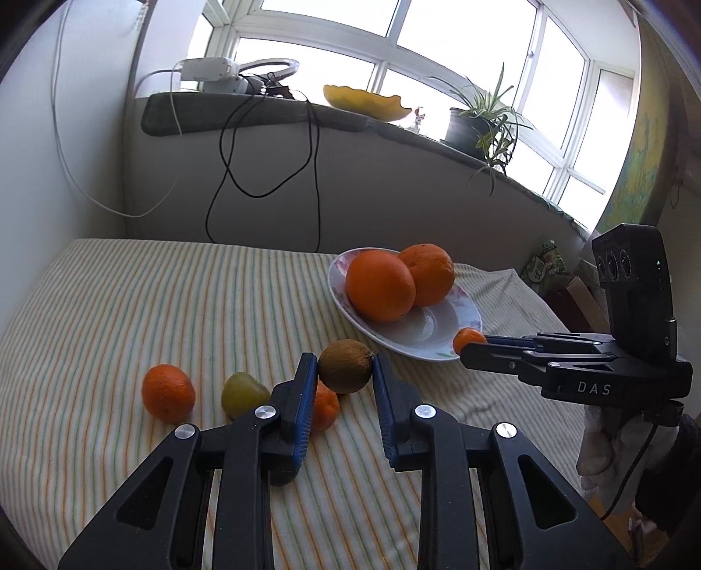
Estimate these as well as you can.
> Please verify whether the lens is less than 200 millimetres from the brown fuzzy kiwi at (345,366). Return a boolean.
true
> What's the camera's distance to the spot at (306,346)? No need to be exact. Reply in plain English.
The depth is 231 millimetres.
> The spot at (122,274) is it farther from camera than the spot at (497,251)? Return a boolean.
false
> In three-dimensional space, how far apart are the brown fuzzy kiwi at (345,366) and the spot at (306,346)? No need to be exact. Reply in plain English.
It's about 124 millimetres.
